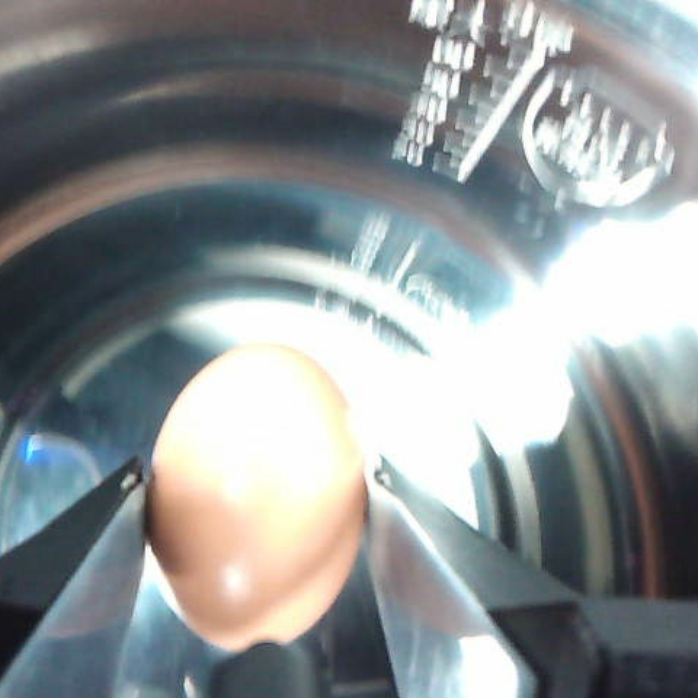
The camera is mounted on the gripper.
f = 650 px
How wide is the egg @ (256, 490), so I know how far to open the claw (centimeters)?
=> 3.9
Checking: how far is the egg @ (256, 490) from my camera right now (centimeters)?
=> 10.6
